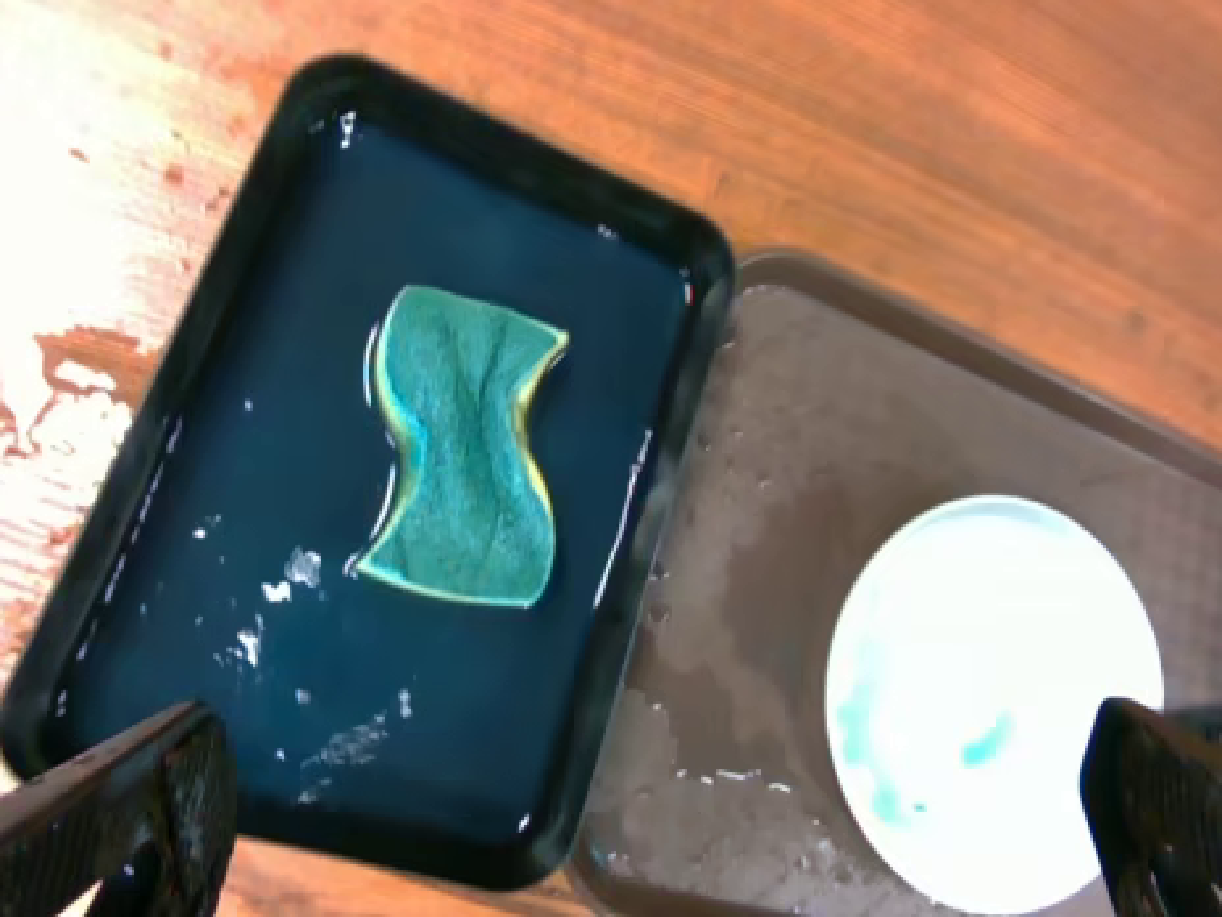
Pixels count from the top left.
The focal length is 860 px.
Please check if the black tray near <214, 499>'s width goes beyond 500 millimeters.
no
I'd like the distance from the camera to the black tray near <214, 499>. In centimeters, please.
31 centimeters
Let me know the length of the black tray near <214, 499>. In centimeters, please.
27 centimeters
